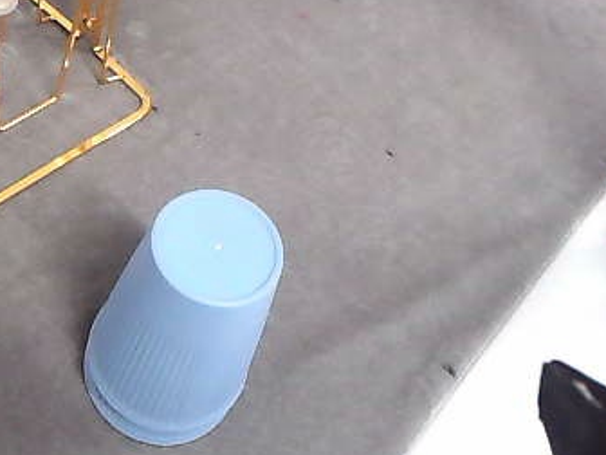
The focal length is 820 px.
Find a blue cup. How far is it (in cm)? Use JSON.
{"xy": [174, 340], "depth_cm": 34.5}
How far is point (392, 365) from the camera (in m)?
0.477
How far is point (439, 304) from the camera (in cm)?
51.0
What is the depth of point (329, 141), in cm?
56.6
